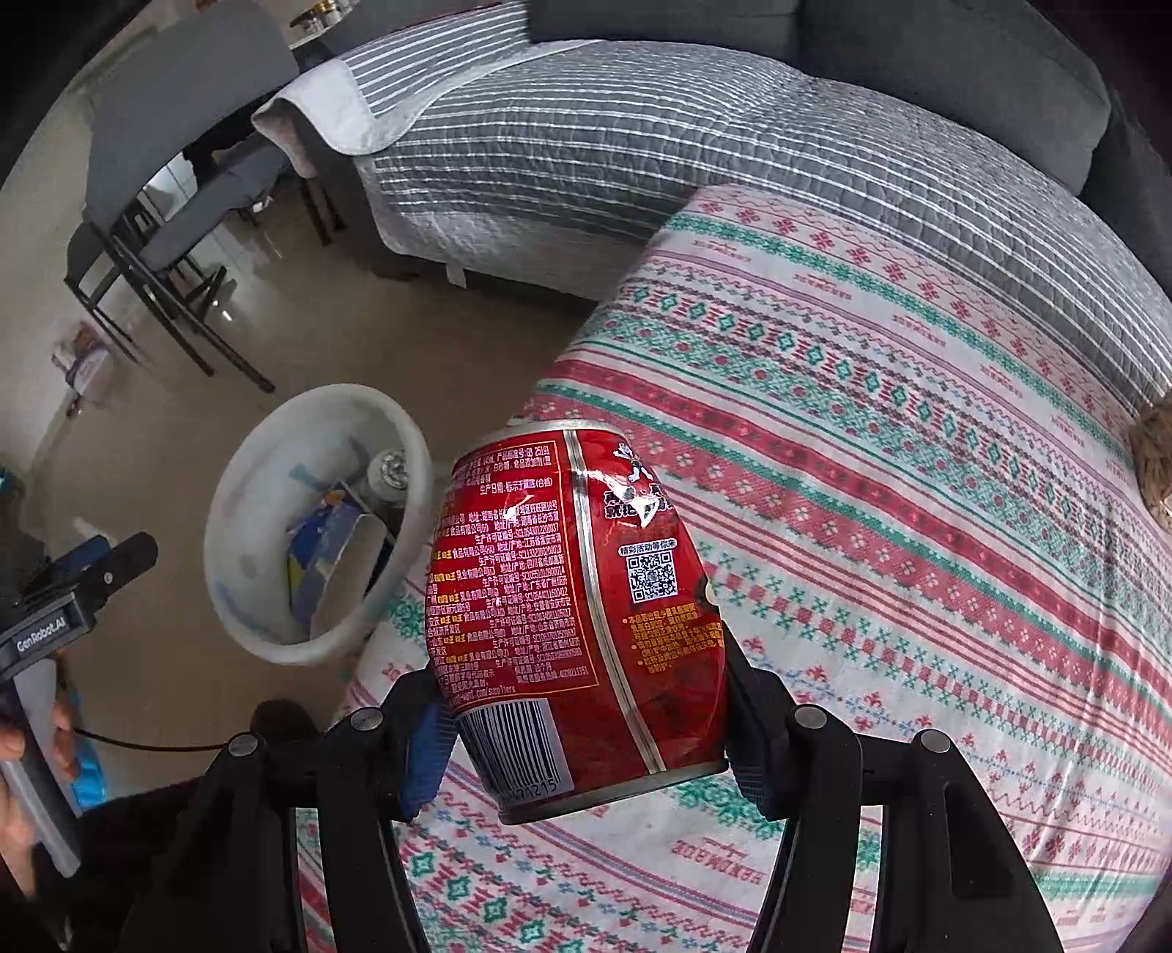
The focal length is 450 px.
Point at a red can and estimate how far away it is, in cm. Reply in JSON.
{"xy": [576, 643], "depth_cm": 8.3}
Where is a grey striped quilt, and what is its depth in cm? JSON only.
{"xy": [600, 137], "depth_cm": 32.5}
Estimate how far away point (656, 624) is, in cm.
8.8
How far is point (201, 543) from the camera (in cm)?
61.9
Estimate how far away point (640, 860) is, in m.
0.13
